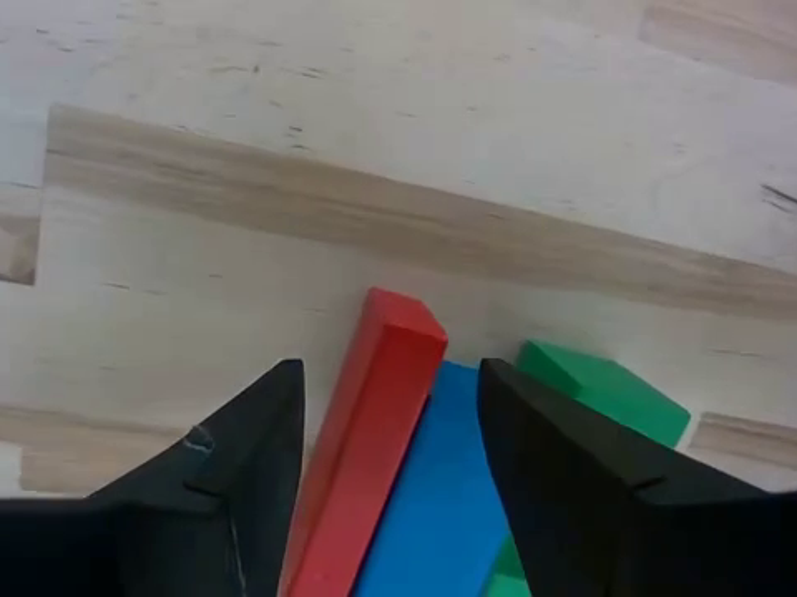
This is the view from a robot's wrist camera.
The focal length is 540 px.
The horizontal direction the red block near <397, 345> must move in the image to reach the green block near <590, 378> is right.
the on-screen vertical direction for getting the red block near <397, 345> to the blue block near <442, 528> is down
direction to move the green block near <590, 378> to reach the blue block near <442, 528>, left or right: left
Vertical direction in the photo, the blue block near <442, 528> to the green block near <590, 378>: up.
